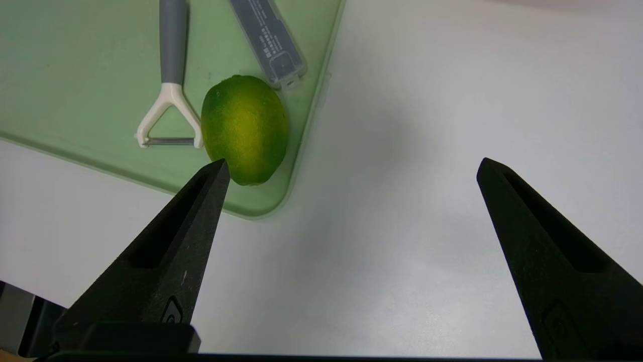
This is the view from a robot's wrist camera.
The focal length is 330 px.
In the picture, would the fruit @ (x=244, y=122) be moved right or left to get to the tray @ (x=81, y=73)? left
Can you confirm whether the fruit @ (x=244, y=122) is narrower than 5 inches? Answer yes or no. yes
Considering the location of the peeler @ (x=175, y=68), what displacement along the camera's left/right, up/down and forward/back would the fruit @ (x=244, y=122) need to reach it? left 3.1 inches, up 2.4 inches, forward 2.5 inches
